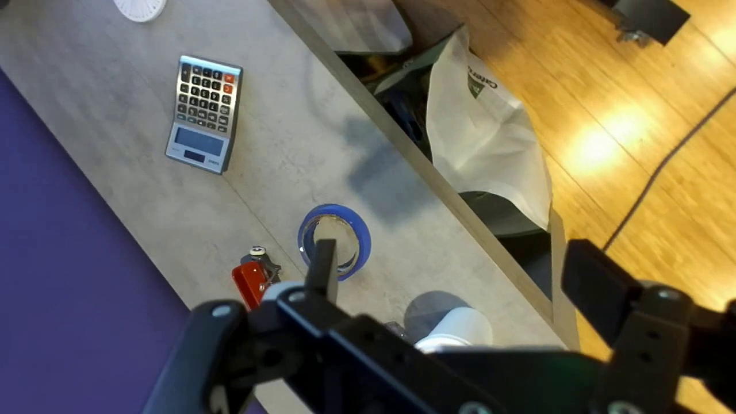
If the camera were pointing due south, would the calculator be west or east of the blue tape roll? East.
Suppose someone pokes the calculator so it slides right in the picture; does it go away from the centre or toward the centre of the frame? Toward the centre.
